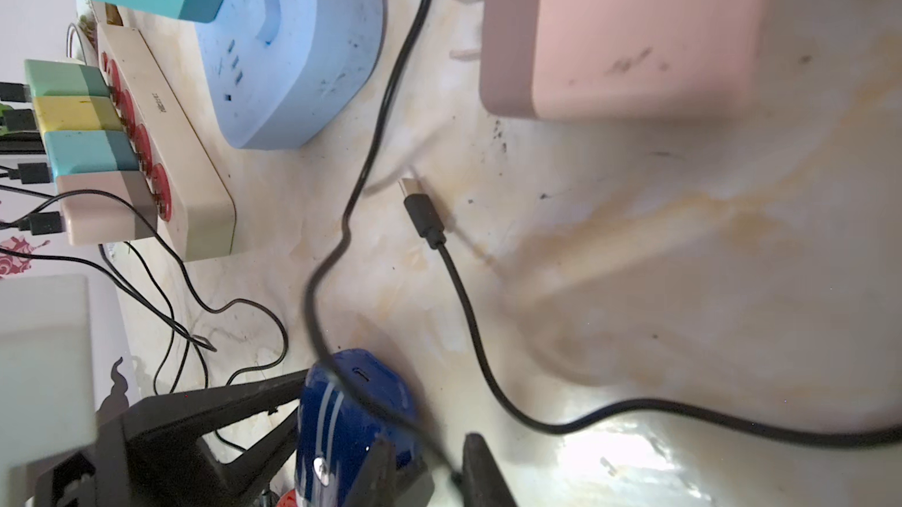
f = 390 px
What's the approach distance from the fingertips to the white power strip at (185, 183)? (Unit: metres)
Around 0.177 m to go.
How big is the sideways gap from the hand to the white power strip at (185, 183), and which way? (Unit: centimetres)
Looks like 15.9 cm to the left.
